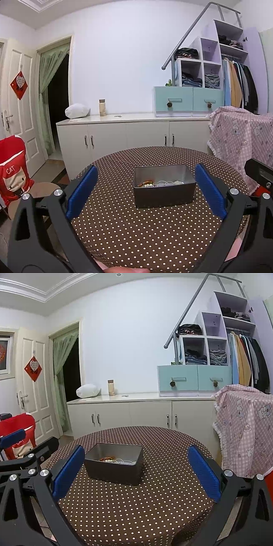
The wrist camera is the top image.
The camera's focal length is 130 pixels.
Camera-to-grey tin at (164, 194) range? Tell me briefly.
Maybe 25.9 centimetres.
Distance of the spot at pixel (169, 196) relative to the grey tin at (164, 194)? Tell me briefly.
About 1.2 centimetres, straight-line.
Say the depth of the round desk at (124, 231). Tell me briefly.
Maybe 20.9 centimetres.
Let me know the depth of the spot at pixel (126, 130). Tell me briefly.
Its depth is about 113.6 centimetres.
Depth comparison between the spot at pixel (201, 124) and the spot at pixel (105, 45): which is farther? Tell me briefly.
The more distant is the spot at pixel (105, 45).
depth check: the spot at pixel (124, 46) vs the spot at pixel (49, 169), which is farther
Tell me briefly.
The spot at pixel (49, 169) lies farther out.
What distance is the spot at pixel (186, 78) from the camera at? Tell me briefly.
It's 108.0 centimetres away.
